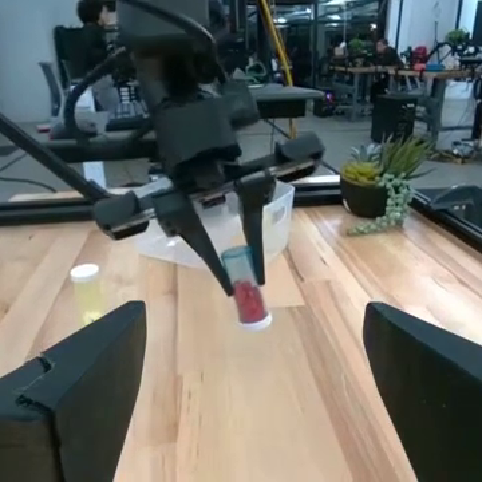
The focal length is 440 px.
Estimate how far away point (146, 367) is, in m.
0.380
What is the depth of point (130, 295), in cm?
49.6
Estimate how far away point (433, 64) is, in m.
4.191
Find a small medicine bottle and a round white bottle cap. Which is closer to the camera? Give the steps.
Small medicine bottle: pixel (256, 319), depth ≈ 33.7 cm
Round white bottle cap: pixel (83, 273), depth ≈ 41.6 cm
Compare the depths: 33.7 < 41.6
Answer: small medicine bottle
